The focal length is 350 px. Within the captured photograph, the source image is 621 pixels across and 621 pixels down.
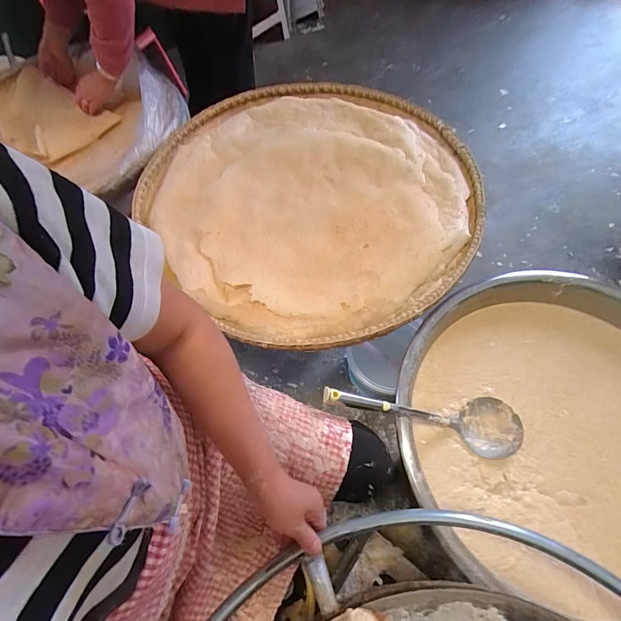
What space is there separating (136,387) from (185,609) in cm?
41.0

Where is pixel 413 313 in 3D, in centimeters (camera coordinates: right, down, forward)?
(19.3, 0.6, 65.8)

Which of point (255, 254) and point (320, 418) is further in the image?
point (255, 254)

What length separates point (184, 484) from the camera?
0.319 meters

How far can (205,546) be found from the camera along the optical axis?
1.533 feet

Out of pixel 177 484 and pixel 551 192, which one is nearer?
pixel 177 484

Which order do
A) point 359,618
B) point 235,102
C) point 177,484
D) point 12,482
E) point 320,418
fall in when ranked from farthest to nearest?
point 235,102 → point 320,418 → point 359,618 → point 177,484 → point 12,482

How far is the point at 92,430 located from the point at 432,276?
2.088ft

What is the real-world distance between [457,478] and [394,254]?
43.2cm

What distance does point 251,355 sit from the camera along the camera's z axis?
3.620 feet

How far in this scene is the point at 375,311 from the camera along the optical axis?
0.680 m

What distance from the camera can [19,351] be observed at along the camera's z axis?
7.53 inches

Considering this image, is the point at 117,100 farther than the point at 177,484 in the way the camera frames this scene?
Yes

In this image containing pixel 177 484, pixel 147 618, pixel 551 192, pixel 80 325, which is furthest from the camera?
pixel 551 192

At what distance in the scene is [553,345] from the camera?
70.8 centimetres

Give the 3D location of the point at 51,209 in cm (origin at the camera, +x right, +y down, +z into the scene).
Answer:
(-16.7, -6.5, 22.5)

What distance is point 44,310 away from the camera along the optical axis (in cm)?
19.9

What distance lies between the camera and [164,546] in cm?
36.4

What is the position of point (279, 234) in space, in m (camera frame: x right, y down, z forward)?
(-0.070, -0.172, 0.792)

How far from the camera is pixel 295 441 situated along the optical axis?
0.505 m

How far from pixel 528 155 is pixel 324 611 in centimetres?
152.2

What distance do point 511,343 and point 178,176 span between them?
0.886 metres

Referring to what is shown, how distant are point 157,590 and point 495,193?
1.403 metres
